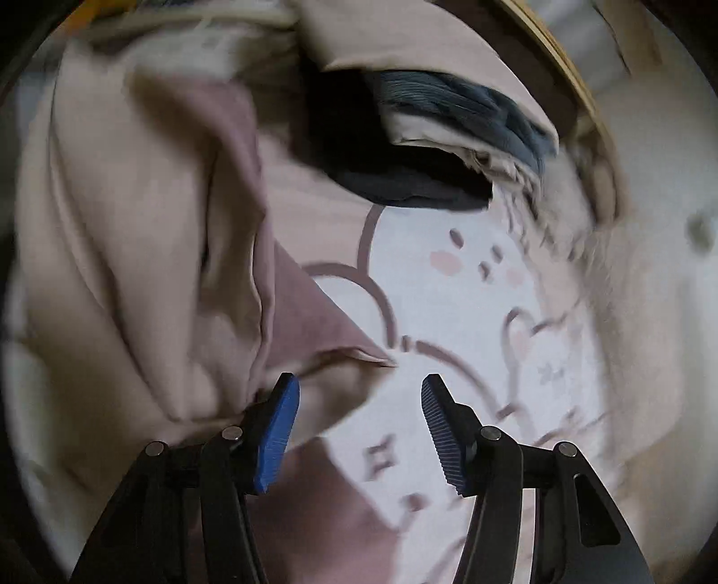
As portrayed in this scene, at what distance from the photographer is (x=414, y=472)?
197 mm

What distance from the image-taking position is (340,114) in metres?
0.226

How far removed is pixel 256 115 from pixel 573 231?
28.39 inches

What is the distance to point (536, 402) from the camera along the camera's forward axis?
314mm

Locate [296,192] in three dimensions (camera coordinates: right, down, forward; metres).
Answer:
(-0.054, -0.099, 0.218)

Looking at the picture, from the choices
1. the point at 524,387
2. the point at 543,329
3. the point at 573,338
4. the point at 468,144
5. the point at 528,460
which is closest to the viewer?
the point at 528,460

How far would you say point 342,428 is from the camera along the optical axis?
18.2 centimetres

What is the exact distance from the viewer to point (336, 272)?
21.8 cm

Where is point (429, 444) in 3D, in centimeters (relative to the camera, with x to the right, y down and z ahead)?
(5.9, 11.7, 21.3)

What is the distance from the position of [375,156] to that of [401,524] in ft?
1.079

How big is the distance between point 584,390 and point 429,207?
494 mm

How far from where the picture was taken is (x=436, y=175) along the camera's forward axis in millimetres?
278

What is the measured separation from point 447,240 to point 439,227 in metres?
0.018

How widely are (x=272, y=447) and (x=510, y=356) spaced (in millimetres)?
320

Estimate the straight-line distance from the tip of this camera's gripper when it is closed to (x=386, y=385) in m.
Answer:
0.087

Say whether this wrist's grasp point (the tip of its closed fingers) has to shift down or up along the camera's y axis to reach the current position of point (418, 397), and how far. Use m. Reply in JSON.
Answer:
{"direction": "down", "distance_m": 0.039}

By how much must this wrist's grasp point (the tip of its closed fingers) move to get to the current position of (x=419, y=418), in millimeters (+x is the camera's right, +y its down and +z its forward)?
(48, 56, 87)

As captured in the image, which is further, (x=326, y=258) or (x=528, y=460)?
(x=326, y=258)

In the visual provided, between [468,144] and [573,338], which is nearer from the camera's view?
[468,144]

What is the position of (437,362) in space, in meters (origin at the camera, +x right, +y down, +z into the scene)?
(0.071, 0.050, 0.245)

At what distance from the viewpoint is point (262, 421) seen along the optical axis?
8.0cm

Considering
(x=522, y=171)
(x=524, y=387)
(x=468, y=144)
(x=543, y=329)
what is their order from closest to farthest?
1. (x=468, y=144)
2. (x=522, y=171)
3. (x=524, y=387)
4. (x=543, y=329)

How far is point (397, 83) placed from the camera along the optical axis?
14.9 centimetres

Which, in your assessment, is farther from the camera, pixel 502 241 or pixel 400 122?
pixel 502 241

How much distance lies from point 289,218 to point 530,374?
0.352m

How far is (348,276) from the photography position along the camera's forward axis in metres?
0.224

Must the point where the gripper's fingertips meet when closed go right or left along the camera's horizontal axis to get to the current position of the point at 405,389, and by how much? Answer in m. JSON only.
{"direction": "right", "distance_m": 0.036}
